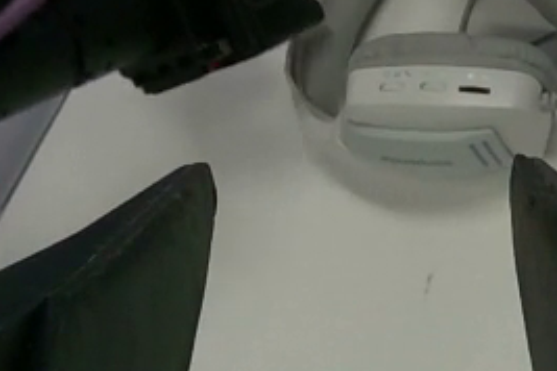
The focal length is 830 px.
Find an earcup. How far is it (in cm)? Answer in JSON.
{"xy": [416, 46], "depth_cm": 39.7}
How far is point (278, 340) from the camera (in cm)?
47.9
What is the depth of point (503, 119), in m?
0.376
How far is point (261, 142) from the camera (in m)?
0.560
